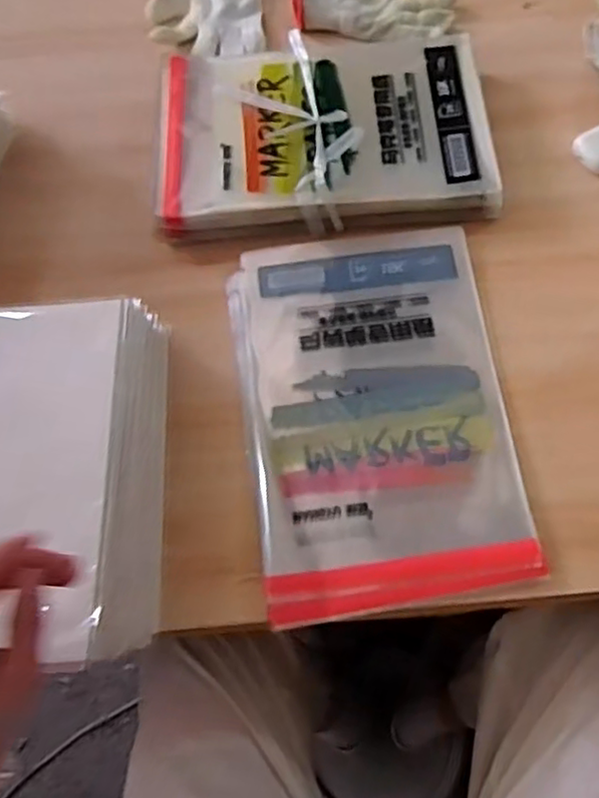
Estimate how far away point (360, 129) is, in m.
0.673
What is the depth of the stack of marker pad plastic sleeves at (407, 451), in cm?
58.5
